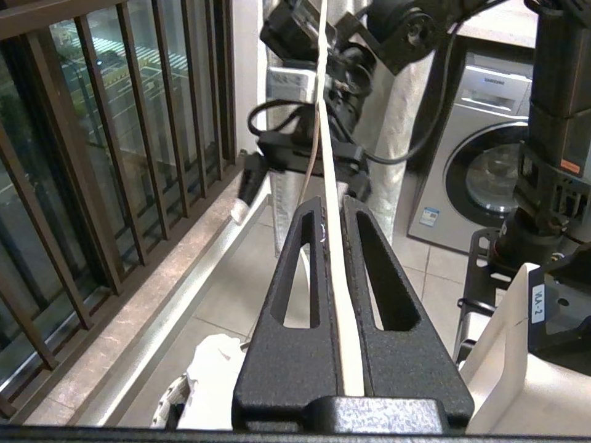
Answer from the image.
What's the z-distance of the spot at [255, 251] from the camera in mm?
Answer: approx. 1793 mm
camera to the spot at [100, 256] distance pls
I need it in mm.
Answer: approx. 1075 mm
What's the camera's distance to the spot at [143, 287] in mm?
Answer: approx. 1274 mm
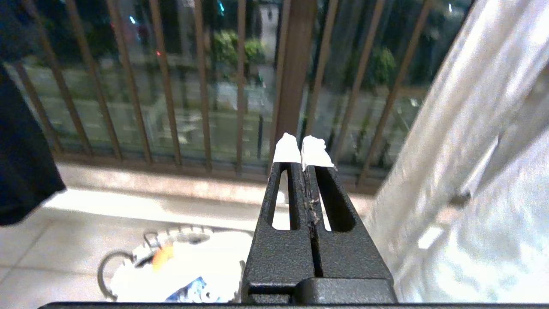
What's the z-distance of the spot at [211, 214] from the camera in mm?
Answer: approx. 1272 mm
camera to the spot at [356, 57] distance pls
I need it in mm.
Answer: approx. 868 mm
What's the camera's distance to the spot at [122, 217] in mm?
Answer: approx. 1304 mm
